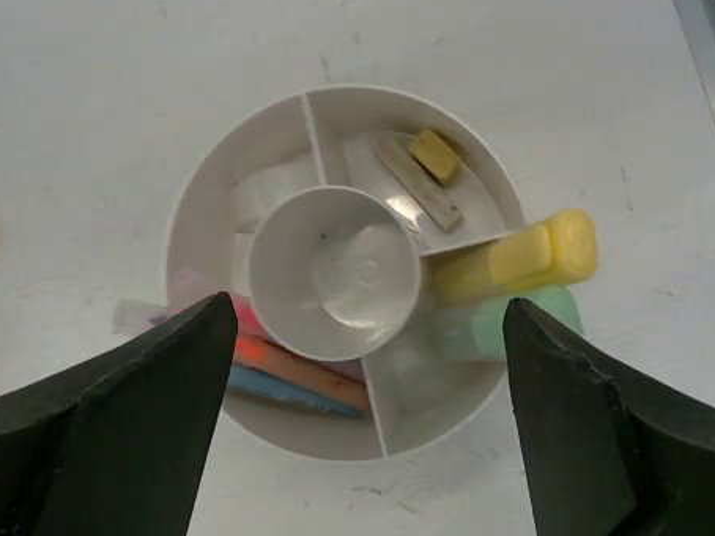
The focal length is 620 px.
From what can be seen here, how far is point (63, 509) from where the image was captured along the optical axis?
78 mm

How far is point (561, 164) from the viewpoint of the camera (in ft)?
1.045

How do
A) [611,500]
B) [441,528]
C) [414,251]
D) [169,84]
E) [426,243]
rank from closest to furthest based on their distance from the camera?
[611,500] → [414,251] → [426,243] → [441,528] → [169,84]

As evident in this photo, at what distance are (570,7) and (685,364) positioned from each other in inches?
7.78

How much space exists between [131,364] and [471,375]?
182mm

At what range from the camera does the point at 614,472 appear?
78 millimetres

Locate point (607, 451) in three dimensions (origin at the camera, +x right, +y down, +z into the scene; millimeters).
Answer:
(33, 24, 81)

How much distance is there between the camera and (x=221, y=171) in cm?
26.2

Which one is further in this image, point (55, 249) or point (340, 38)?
point (55, 249)

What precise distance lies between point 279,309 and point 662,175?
21.0cm

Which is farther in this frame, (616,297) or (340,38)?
(340,38)

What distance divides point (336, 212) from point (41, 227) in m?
0.200

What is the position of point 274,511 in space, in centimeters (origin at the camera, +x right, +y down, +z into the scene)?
(-4.5, 13.2, 34.3)

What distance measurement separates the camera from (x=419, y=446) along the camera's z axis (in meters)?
0.234

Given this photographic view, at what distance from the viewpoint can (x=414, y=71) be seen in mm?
331

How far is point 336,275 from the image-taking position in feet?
1.028

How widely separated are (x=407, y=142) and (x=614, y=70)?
12.5 centimetres

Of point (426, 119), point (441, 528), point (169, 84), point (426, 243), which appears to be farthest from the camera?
point (169, 84)

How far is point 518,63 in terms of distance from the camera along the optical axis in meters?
0.322

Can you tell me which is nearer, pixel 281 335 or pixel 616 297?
pixel 281 335

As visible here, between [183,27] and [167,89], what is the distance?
1.43 inches

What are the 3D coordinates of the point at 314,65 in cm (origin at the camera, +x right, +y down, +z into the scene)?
(-2.4, -11.2, 34.0)

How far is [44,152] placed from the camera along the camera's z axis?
0.365m
